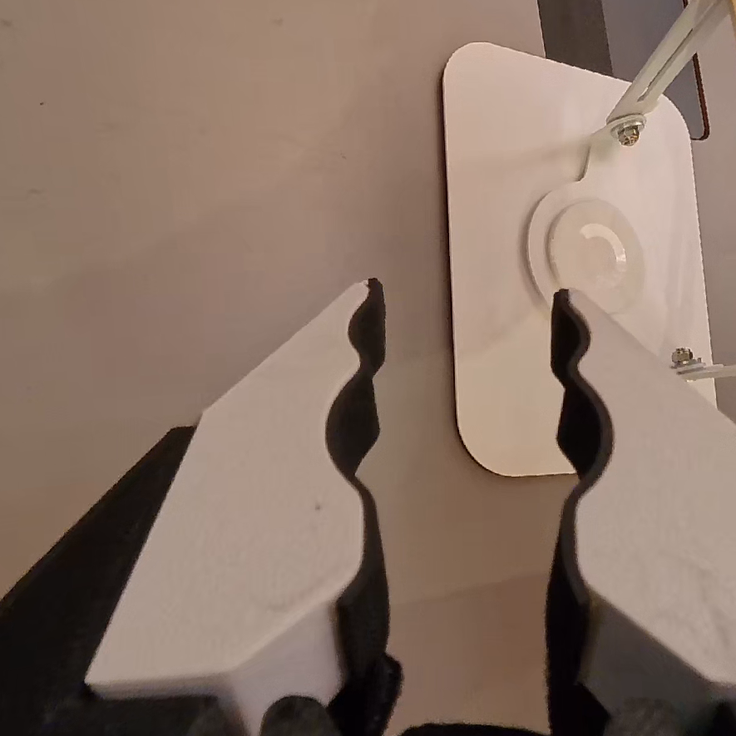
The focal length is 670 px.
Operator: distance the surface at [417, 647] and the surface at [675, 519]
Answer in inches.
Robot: Close to 9.6 inches.
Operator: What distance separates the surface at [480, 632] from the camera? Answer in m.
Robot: Around 0.304 meters.
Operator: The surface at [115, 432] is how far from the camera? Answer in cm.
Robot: The camera is 27.2 centimeters from the surface at [115, 432].
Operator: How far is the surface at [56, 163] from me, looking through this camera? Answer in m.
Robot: 0.280 meters or so.
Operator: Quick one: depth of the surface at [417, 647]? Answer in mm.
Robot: The camera is 294 millimeters from the surface at [417, 647].
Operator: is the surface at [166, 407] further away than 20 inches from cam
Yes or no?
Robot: no
